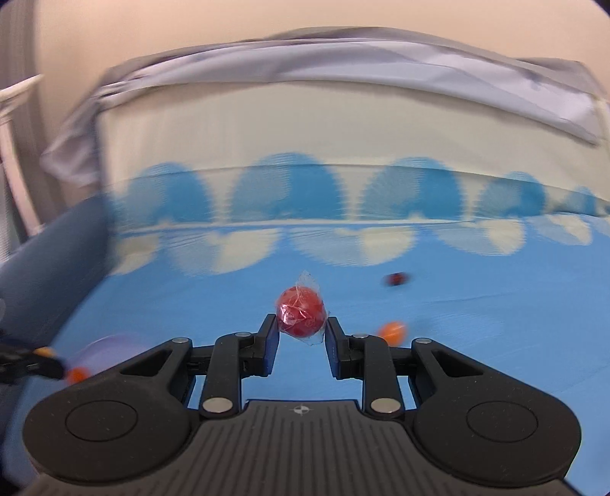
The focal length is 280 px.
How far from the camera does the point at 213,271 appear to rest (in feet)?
1.83

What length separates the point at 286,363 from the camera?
0.35m

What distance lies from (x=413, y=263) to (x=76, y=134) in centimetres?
90.9

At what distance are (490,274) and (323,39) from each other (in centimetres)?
59.8

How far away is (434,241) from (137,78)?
0.81m

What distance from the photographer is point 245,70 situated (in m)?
0.52

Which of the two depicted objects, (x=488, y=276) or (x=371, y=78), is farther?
(x=371, y=78)

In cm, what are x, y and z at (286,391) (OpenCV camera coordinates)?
(-2.0, 16.3, 31.8)

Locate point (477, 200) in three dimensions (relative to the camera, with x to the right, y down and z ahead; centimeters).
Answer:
(44.0, -14.1, 61.3)

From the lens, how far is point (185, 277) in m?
0.55

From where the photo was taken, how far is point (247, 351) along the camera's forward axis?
9.6 cm

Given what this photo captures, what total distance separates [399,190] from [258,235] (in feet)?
1.11

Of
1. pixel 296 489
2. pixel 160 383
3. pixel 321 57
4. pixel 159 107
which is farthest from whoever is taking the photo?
pixel 159 107

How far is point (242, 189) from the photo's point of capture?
0.63 m

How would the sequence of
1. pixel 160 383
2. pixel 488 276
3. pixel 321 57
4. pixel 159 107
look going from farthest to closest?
1. pixel 159 107
2. pixel 321 57
3. pixel 488 276
4. pixel 160 383

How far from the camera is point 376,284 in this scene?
464 mm

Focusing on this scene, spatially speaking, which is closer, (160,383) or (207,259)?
(160,383)

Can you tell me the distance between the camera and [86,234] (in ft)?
1.75

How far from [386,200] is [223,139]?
397mm

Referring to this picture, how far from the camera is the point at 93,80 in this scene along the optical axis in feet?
2.00

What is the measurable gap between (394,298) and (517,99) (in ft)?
2.04

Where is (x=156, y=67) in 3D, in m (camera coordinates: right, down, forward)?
(-0.357, -0.461, 0.516)

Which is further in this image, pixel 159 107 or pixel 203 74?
pixel 159 107
